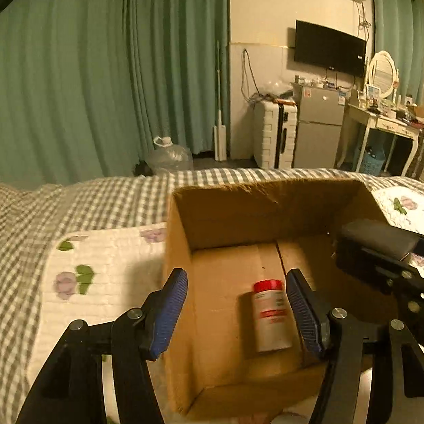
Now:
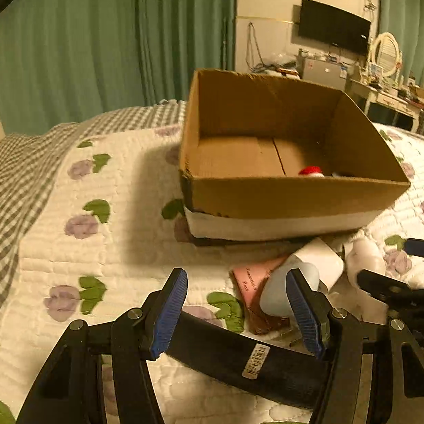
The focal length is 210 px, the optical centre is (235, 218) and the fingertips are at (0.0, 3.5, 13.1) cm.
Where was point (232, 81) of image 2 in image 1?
[222, 195]
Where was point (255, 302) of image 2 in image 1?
out of view
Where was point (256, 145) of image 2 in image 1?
[257, 258]
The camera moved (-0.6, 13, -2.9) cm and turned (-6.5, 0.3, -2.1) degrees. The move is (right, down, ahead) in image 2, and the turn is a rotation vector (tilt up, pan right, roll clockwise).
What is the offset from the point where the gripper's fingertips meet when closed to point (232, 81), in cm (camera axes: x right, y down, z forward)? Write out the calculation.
Match in image 1: (222, 195)
Lens distortion: too large to triangulate
Depth ≈ 22.3 cm
Right of the camera ≈ -0.4 cm
Down from the camera ≈ -17.3 cm
From the fingertips = (right, down, depth) − fingertips = (-0.4, -17.3, 22.3) − (0.0, 3.5, 13.1) = (-0.4, -20.8, 9.2) cm
Is that point where the fingertips would close? no
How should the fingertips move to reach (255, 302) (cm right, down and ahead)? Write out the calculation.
Match in image 1: out of view, so can't triangulate
Depth ≈ 17.3 cm
Right of the camera ≈ 1.8 cm
Down from the camera ≈ 7.4 cm
From the fingertips = (right, down, depth) − fingertips = (1.8, 7.4, 17.3) − (0.0, 3.5, 13.1) = (1.8, 3.9, 4.2) cm
Is that point where the fingertips would close? no
